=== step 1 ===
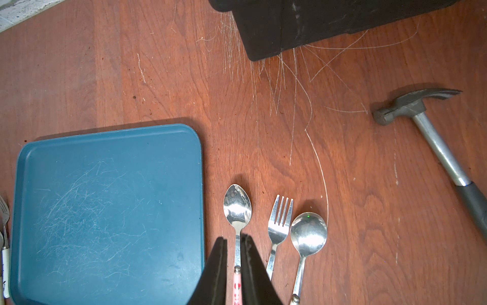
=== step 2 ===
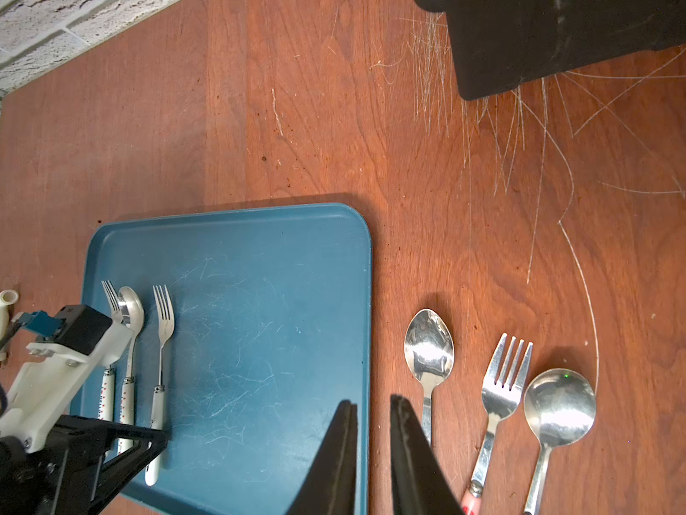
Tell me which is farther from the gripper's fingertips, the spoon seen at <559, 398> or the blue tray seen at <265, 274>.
blue tray

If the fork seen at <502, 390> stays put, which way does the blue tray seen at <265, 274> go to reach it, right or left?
right

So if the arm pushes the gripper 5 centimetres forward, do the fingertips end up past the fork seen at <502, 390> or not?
Nope.

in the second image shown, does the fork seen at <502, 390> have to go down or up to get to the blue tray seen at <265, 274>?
up

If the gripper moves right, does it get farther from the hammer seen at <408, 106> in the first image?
Nope.

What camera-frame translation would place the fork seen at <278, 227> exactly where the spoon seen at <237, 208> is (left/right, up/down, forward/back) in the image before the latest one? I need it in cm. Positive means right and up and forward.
[-4.7, 1.9, 0.5]

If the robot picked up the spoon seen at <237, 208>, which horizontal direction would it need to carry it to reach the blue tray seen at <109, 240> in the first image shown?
left

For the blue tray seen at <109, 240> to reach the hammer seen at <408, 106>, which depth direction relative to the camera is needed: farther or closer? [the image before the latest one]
closer

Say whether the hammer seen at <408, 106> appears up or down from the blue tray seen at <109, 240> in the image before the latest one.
up

